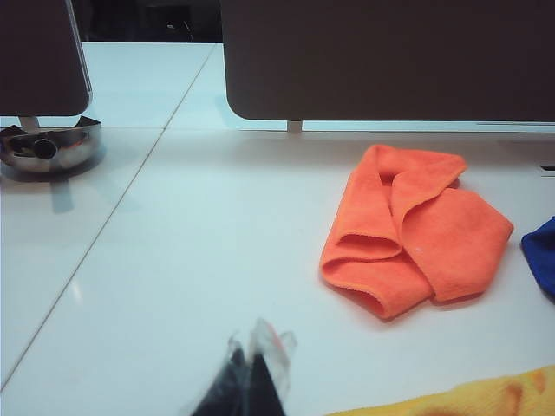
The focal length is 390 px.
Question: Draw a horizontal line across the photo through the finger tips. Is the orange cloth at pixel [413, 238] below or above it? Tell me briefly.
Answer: In the photo, the orange cloth at pixel [413, 238] is above the finger tips.

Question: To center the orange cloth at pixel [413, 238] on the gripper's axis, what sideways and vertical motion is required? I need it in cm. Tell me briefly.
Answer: Go 12.2cm right and 11.6cm down.

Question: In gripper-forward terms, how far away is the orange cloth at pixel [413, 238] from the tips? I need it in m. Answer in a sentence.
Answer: The approach-axis offset between the TCP and the orange cloth at pixel [413, 238] is 0.234m.

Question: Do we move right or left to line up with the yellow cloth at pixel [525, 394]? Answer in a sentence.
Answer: To reach the yellow cloth at pixel [525, 394], the hand has to go right.

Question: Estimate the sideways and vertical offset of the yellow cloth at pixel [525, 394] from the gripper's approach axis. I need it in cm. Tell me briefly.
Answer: It's 13.2cm right and 10.3cm down in the gripper's frame.

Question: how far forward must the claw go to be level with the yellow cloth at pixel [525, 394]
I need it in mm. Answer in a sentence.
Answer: The approach depth from the fingertips to the yellow cloth at pixel [525, 394] is about 68mm.

